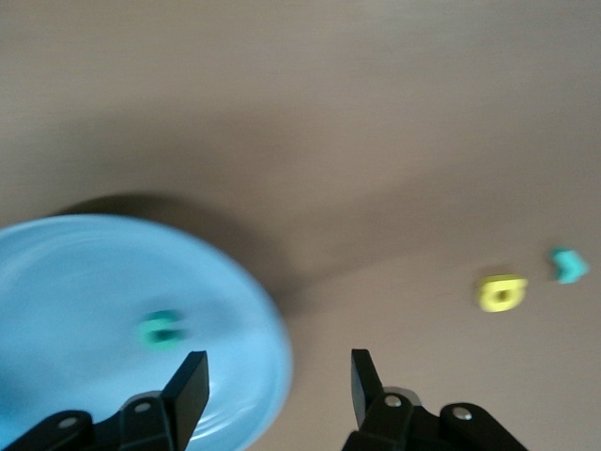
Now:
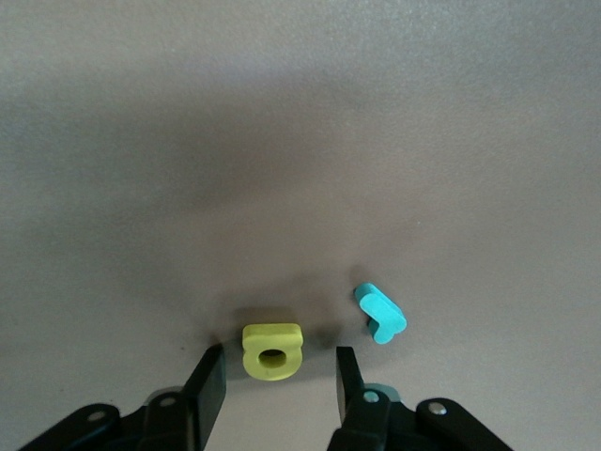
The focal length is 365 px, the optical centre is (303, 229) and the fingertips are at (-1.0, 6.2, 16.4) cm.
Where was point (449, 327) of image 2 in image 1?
out of view
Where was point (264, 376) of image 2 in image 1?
[492, 308]
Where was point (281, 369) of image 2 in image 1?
[504, 304]
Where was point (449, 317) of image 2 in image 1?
out of view
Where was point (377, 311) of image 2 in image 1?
[565, 263]
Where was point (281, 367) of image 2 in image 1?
[504, 302]
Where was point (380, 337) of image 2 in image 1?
[564, 279]
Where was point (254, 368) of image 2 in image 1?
[486, 304]
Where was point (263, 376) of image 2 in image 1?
[491, 309]
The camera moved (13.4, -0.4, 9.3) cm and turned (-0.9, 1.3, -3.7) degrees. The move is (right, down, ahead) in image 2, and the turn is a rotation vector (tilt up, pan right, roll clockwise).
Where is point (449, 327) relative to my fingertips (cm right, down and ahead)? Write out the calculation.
In image 1: out of view, so can't triangulate
Estimated depth ≈ 16.1 cm
Right of the camera = (x - centre x) · depth / focal length = (449 - 303) · 16.1 / 365 = 6.4 cm
Down from the camera = (y - centre y) · depth / focal length = (327 - 229) · 16.1 / 365 = 4.3 cm
From the fingertips = (right, down, depth) - fingertips = (6.4, 4.3, 16.1) - (-1.0, 6.2, 16.4) = (7.4, -1.9, -0.3) cm
Between the fingers? no
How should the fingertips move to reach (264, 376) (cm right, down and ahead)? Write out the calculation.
In image 1: (492, 308)
Lens distortion: small
With the camera's turn undone = (492, 308) rotated by (0.9, -1.3, 3.7) degrees = (476, 313)
Shift in x = 476 - 264 = 212 px
Pixels from centre = 476 - 303 = 173 px
Depth = (focal length · move right - pixels from centre · move ahead) / shift = (365 · 13.4 - 173 · 9.3) / 212 = (4891 - 1608.9) / 212 = 3282.1 / 212 = 15.5 cm
Right of the camera = (x - centre x) · depth / focal length = (264 - 303) · 15.5 / 365 = -1.7 cm
Down from the camera = (y - centre y) · depth / focal length = (376 - 229) · 15.5 / 365 = 6.2 cm
From the fingertips = (right, down, depth) - fingertips = (-1.7, 6.2, 15.5) - (-1.0, 6.2, 16.4) = (-0.7, 0.0, -0.9) cm
Between the fingers? yes
